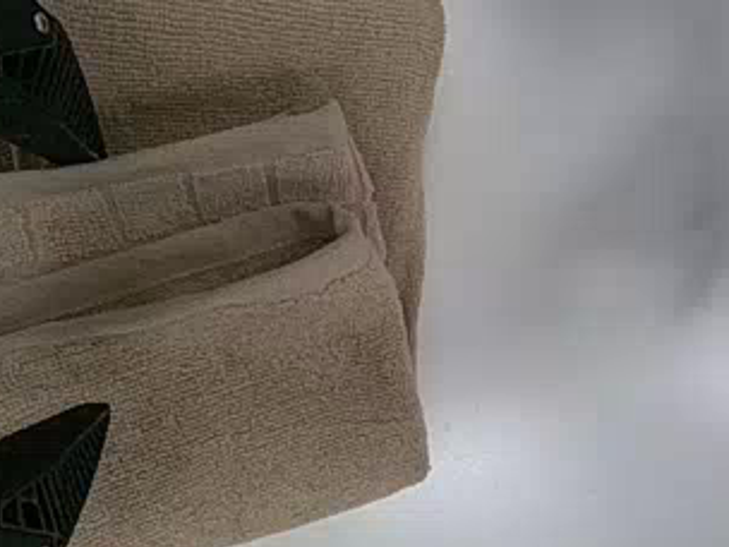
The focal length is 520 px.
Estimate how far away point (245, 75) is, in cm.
21.4
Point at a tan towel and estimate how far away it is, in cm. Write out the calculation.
Position in the image: (252, 370)
Endpoints: (141, 305), (249, 538)
Apparent span = √((249 - 141)² + (538 - 305)²) = 257 px
Physical span ≈ 11.2 cm
Distance = focal length × physical span / apparent span = 520 × 11.2 / 257 = 22.7 cm
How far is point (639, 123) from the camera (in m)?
0.29
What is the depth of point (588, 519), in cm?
34.3
